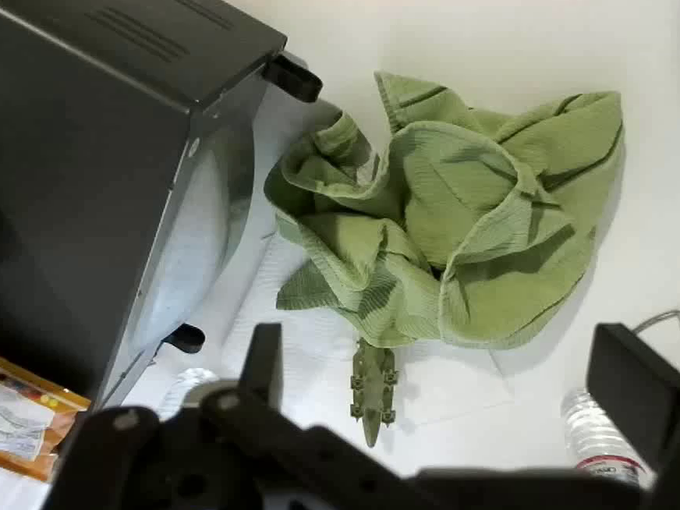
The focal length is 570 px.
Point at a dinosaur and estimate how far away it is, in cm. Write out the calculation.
Position in the image: (373, 387)
Opposite edges: (352, 392), (393, 394)
Apparent size = sqrt((393 - 352)^2 + (394 - 392)^2) = 41 px
Physical size: about 4.4 cm
Depth = focal length * physical size / apparent size = 570 * 4.4 / 41 = 61.2 cm
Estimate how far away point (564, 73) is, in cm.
42.8
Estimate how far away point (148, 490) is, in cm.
10.7
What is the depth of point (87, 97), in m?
0.299
